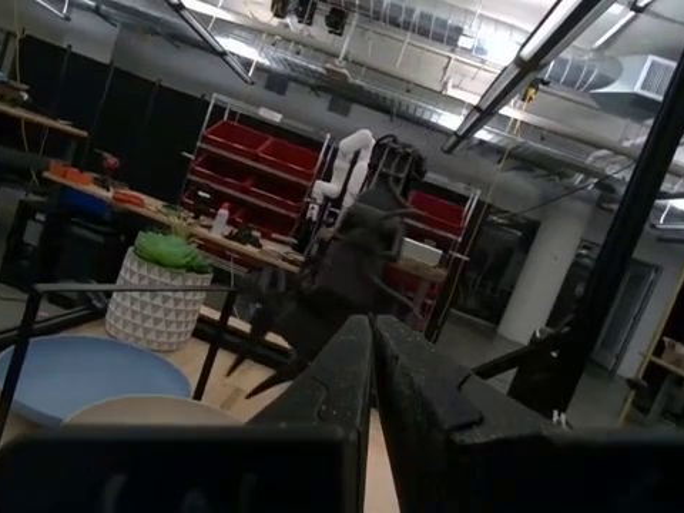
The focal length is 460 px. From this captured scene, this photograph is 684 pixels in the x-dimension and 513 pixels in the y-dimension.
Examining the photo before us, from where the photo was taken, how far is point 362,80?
4.476m

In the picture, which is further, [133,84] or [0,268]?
[133,84]

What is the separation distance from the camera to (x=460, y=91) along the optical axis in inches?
163.25

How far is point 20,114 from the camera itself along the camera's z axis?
3.382 m

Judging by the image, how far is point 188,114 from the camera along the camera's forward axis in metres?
3.901

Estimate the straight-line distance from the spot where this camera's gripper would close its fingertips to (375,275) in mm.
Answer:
369

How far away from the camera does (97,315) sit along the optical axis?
71.1 cm

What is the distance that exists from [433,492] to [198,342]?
2.523ft

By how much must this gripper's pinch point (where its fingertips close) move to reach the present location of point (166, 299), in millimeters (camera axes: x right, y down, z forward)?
(-268, 44, 565)

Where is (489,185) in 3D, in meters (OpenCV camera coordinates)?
(1.496, -0.715, 4.697)

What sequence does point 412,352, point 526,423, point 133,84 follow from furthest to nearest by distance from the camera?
point 133,84
point 412,352
point 526,423

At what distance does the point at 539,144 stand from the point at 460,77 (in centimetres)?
106.1

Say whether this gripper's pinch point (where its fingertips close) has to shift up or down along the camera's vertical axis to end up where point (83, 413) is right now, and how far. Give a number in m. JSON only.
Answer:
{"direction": "down", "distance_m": 0.104}

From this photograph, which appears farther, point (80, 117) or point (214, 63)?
point (214, 63)

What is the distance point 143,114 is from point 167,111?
20.2 cm

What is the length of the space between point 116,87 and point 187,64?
2.944 feet

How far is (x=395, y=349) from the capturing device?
86 millimetres

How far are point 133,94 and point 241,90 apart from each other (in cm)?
111.0

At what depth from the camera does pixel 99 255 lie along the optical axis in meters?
2.839

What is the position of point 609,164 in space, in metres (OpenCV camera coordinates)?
(2.563, -0.881, 4.426)

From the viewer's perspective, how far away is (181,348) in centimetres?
72.3

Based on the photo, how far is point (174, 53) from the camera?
14.754 feet

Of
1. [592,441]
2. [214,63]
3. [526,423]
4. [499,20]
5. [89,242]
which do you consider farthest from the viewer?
[214,63]

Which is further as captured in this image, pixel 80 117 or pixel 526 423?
pixel 80 117

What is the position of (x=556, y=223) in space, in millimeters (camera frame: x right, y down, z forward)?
(2180, -340, 4696)

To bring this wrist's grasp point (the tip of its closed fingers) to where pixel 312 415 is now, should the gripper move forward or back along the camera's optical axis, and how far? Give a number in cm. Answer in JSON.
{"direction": "back", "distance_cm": 4.8}

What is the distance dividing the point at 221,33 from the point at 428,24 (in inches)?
83.00
